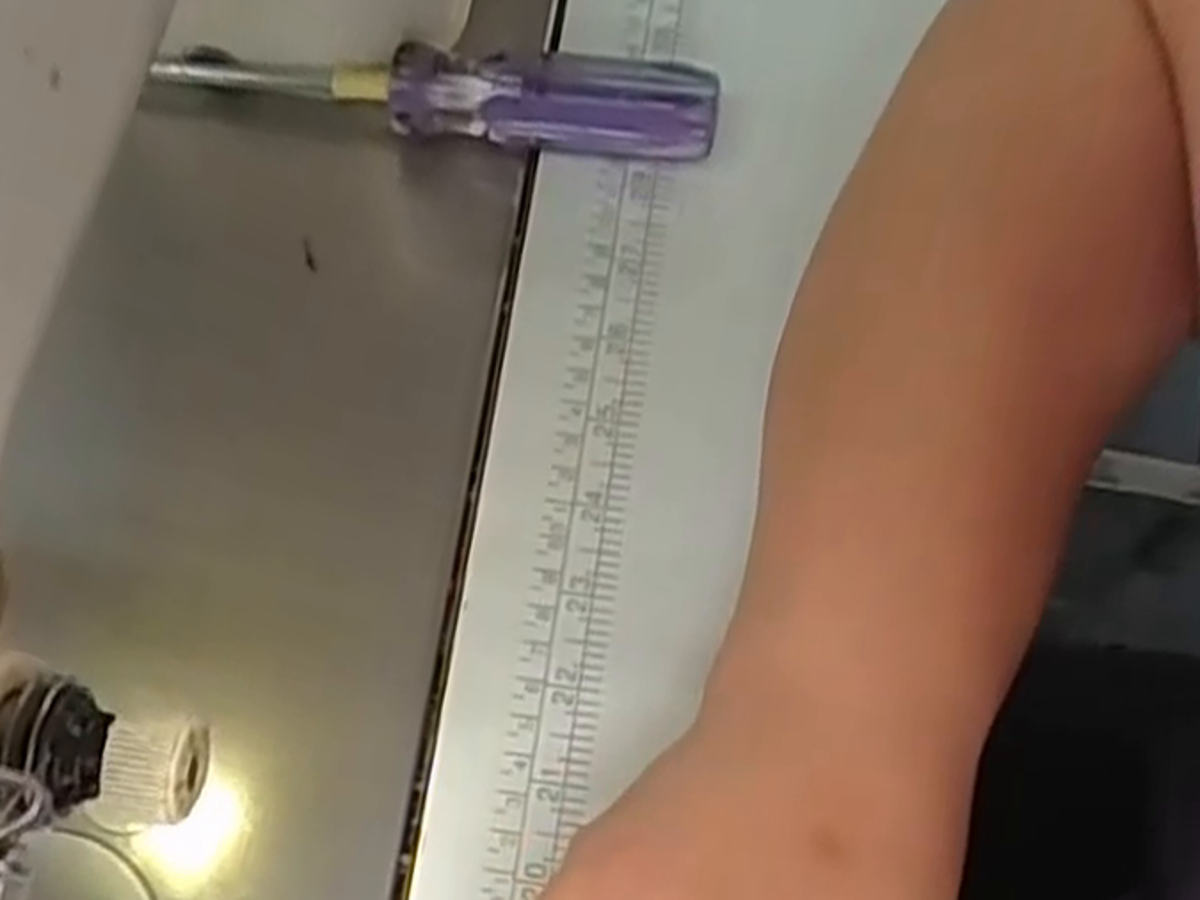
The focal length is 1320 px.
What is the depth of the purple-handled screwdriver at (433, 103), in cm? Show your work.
Edge pixels: (148, 67), (717, 118)
True size across the line of sight ≈ 16.3 cm
Apparent size = √((717 - 148)² + (118 - 67)²) = 571 px
Distance from the camera = focal length · true size / apparent size = 1320 · 16.3 / 571 = 37.7 cm
